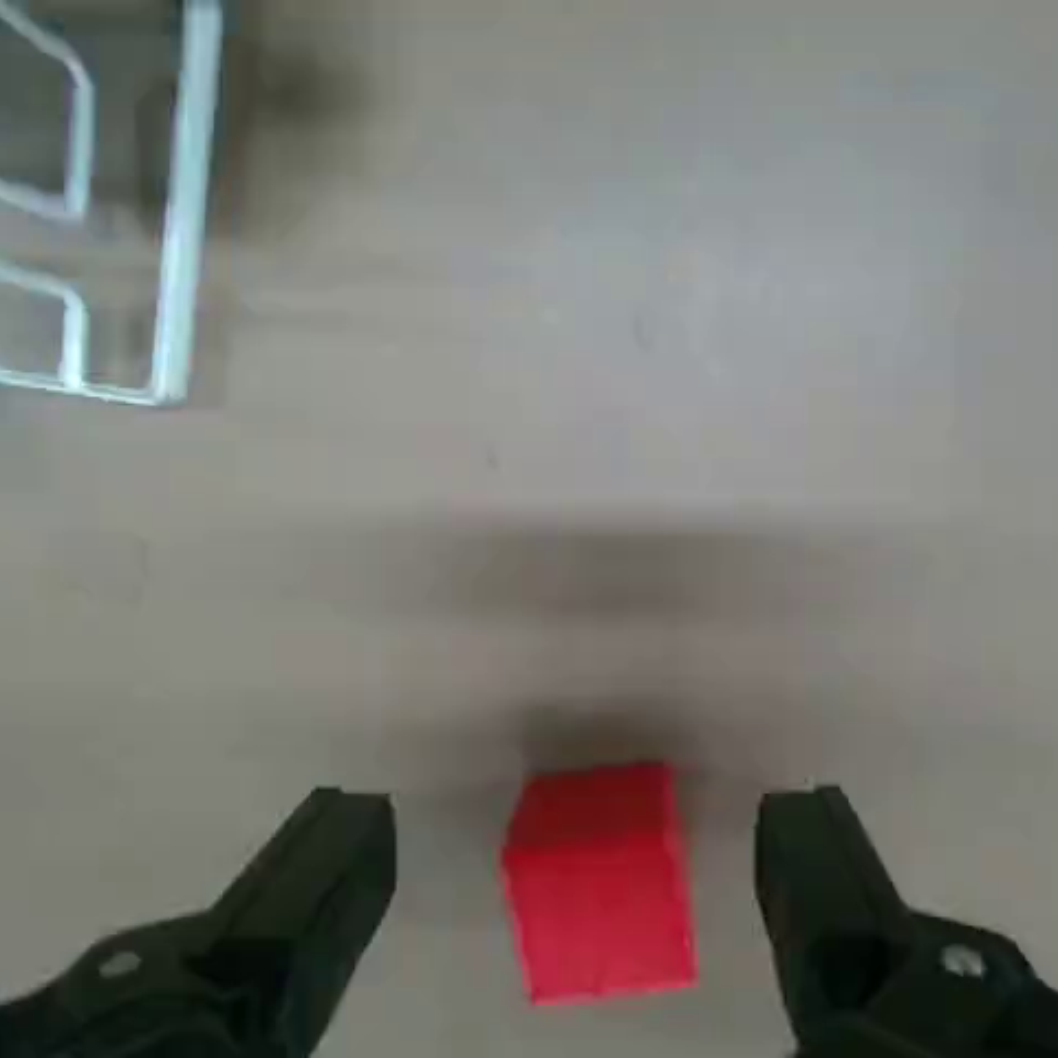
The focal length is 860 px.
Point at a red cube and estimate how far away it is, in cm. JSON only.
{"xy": [596, 854], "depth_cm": 22.8}
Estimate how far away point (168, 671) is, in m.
0.277
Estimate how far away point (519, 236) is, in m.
0.256
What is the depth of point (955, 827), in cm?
28.0
